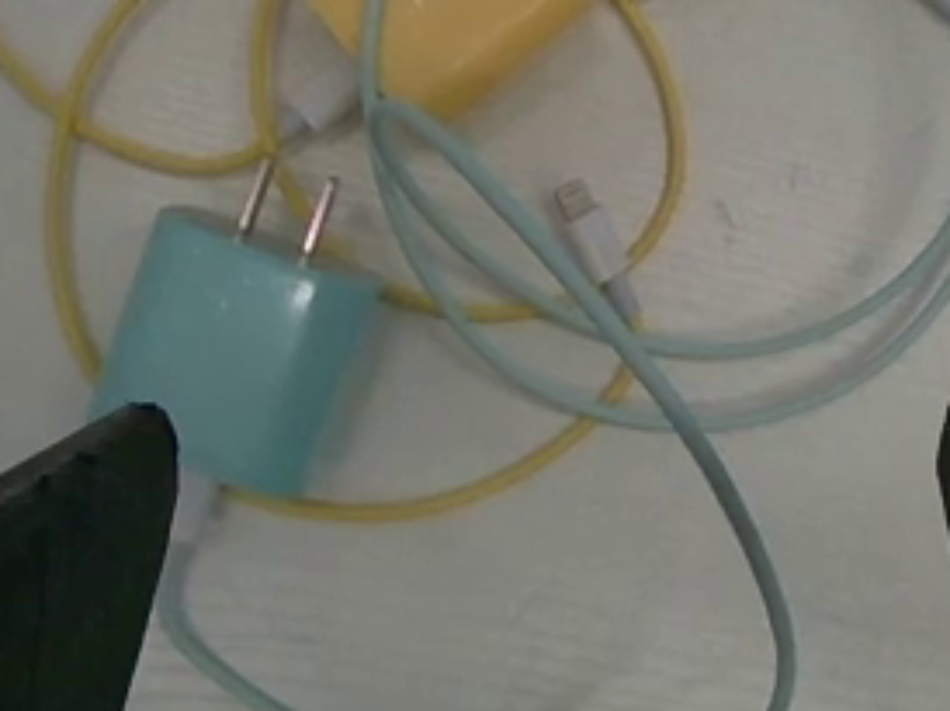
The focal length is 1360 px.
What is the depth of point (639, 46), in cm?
28.6
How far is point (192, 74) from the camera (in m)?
0.272
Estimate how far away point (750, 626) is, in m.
0.276
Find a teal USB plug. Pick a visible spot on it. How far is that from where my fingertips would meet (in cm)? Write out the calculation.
Where the fingertips would meet: pixel (561, 422), depth ~ 14.8 cm
Teal USB plug: pixel (240, 334), depth ~ 24.0 cm
Ahead = object depth - fingertip depth = 24.0 - 14.8 = 9.2 cm
Right of the fingertips ~ -6.2 cm
Down from the fingertips ~ 0.0 cm
Total distance = sqrt(ahead**2 + right**2 + down**2) = sqrt(9.2**2 + (-6.2)**2 + 0.0**2) = 11.1 cm
